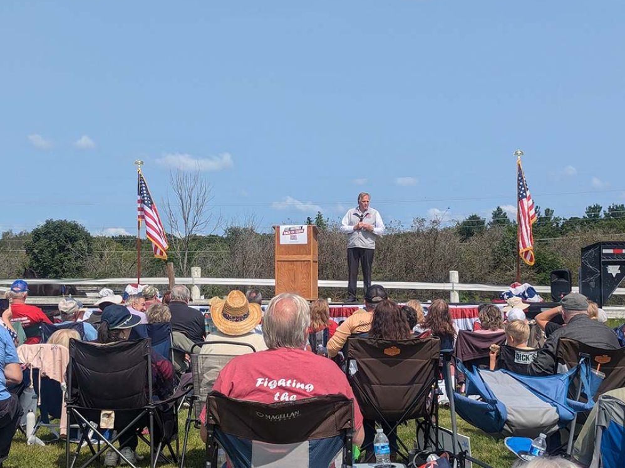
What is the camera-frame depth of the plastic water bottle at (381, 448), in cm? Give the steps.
Opposite edges: (379, 428), (383, 464)
True size parallel to the image plane: about 20.7 cm
Size in pixels = sqrt((383 - 379)^2 + (464 - 428)^2) = 36 px
Focal length: about 810 px
Depth = focal length * true size / size in pixels = 810 * 20.7 / 36 = 465.8 cm
